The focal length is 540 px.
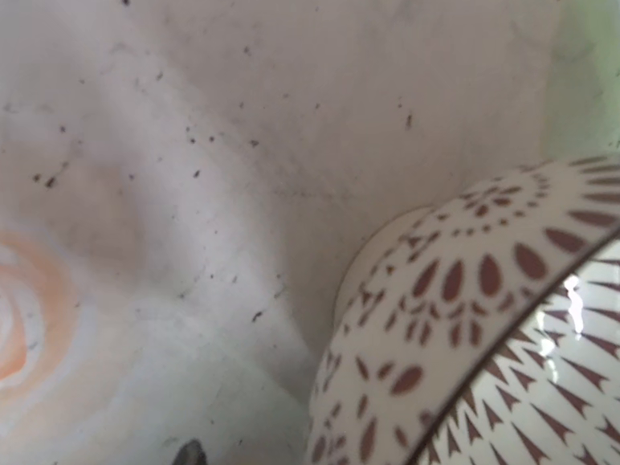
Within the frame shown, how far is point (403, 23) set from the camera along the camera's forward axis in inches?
4.48

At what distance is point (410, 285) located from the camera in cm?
8.9

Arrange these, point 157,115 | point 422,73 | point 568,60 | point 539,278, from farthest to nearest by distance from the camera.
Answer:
1. point 568,60
2. point 422,73
3. point 157,115
4. point 539,278

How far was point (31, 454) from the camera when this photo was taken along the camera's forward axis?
11.5cm

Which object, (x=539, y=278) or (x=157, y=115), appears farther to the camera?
(x=157, y=115)

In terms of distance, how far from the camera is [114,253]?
10.4cm

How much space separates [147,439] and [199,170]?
6.3 cm

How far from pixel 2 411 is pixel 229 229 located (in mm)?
55

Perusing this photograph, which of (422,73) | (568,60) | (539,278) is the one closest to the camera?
(539,278)

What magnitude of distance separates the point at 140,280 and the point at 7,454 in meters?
0.043

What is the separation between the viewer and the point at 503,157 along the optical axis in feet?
0.487

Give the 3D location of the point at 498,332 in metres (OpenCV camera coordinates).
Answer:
(0.023, 0.011, 0.071)

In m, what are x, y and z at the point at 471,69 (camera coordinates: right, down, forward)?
(0.038, -0.037, 0.129)

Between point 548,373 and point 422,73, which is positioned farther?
point 548,373

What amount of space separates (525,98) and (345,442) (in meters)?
0.100

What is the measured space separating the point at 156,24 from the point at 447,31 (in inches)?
2.61

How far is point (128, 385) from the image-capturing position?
12.0 cm

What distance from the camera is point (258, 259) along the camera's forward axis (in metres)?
0.122

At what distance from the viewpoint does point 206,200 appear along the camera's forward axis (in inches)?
4.30

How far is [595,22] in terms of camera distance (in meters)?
0.144

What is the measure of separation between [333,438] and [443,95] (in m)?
0.078

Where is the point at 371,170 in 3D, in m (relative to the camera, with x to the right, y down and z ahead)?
(0.014, -0.014, 0.127)

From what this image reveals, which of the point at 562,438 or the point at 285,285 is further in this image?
the point at 562,438
